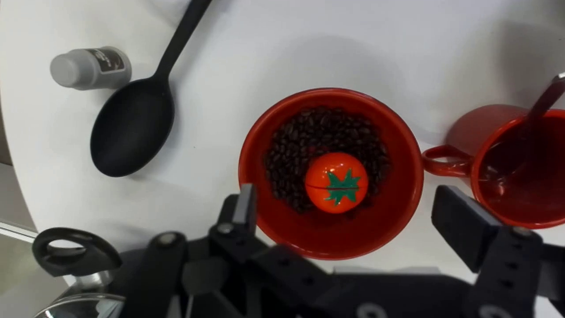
### Seen from the camera, does reaching the red cup from its right put the hand between the small bottle at x=101, y=66 and the red cup?
no

### Which side of the small bottle at x=101, y=66 is the inner side, facing the red cup, in the image, right or left?
right

